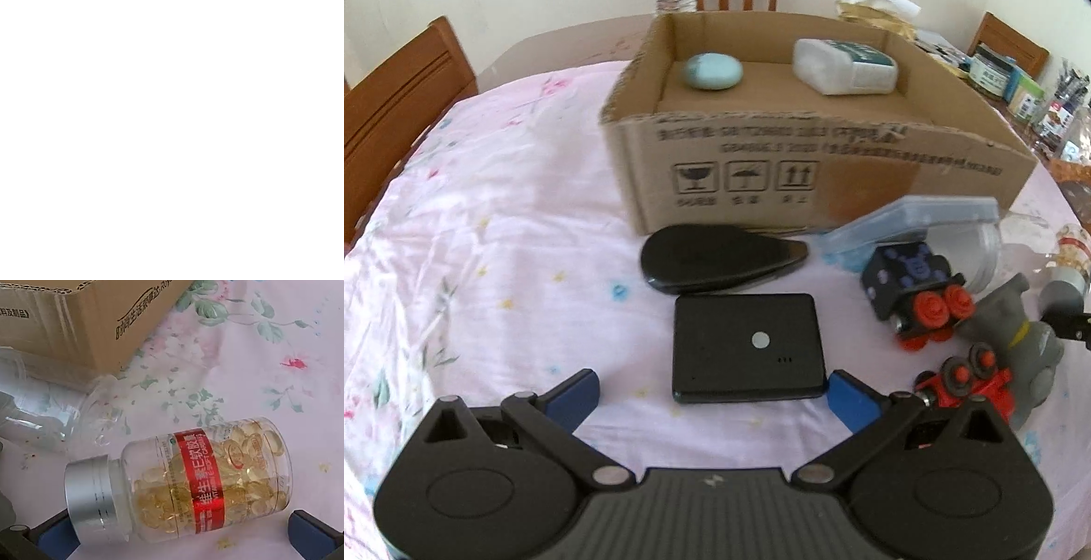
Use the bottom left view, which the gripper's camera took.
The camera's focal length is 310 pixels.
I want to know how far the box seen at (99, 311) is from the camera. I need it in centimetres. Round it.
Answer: Approx. 15 cm.
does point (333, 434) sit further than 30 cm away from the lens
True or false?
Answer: False.
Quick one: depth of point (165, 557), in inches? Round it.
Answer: Approx. 5 in.
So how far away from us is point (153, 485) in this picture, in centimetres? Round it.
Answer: Approx. 12 cm.
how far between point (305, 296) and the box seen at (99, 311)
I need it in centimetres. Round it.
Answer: Approx. 22 cm.
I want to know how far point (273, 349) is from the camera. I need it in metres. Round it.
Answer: Approx. 0.22 m.
